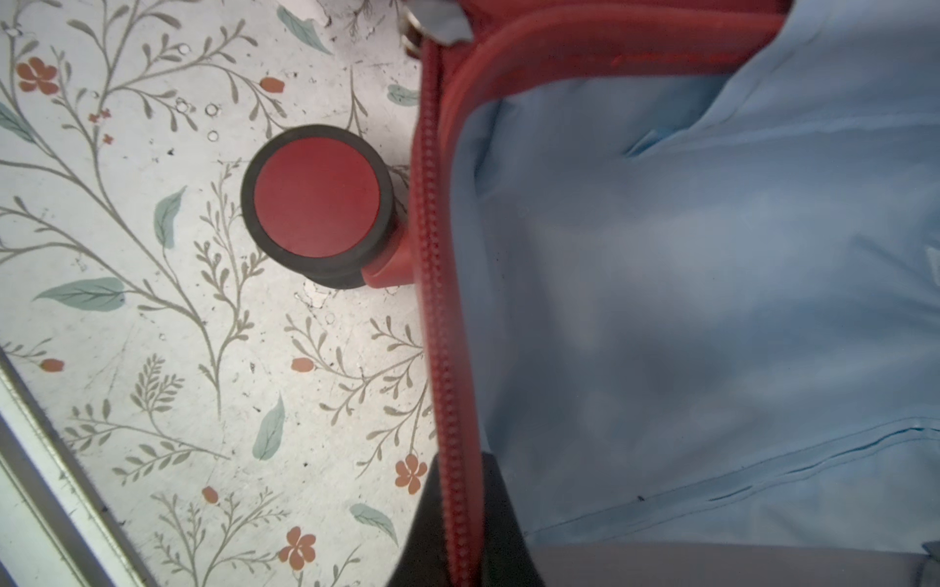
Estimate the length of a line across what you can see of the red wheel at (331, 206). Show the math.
Physical span ≈ 5.6 cm
Endpoints: (249, 163), (391, 238)
Apparent span = √((391 − 249)² + (238 − 163)²) = 161 px
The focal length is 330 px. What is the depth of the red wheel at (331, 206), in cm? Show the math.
Distance = focal length × physical span ÷ apparent span = 330 × 5.6 ÷ 161 = 11.5 cm
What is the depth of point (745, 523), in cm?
19.9
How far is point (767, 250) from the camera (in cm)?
18.5
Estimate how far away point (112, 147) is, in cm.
15.7
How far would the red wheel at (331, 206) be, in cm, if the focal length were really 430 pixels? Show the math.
Distance = focal length × physical span ÷ apparent span = 430 × 5.6 ÷ 161 = 15.0 cm
